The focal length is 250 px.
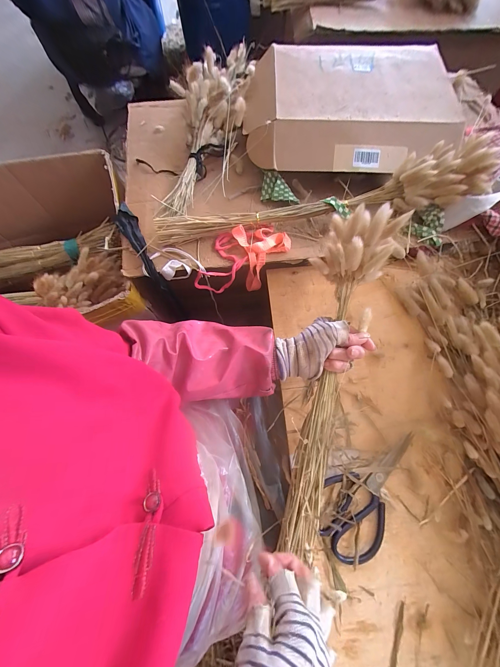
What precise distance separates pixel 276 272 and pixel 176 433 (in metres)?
0.35

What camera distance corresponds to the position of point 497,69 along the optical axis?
78.1 centimetres

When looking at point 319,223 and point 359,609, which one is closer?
point 359,609

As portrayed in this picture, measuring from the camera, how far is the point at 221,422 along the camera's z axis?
1.244 feet

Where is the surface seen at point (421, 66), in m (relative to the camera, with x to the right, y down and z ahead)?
(0.336, -0.523, 0.488)

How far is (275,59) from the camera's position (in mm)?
497

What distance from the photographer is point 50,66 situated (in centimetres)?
158.4

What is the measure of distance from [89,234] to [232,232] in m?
0.40

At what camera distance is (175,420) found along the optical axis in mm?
241

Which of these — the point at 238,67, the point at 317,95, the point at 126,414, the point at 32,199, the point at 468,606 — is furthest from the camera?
the point at 32,199

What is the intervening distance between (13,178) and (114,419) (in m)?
0.77

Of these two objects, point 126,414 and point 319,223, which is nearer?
point 126,414

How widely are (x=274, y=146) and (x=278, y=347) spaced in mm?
368

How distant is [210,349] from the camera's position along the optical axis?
1.106 feet

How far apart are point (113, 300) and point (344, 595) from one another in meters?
0.55

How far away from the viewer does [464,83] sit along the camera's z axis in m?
0.57

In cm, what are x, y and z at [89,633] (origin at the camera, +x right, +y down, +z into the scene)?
(-8.7, 16.3, 13.5)

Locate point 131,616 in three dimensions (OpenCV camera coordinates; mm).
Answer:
(-69, 164, 145)

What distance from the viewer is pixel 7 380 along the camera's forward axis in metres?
0.17

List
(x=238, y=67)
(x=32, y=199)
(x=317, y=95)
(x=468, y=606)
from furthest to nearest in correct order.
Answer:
(x=32, y=199) > (x=238, y=67) > (x=317, y=95) > (x=468, y=606)

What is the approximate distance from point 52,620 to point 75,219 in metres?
0.82

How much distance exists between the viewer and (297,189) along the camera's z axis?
1.679ft

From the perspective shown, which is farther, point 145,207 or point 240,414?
point 145,207
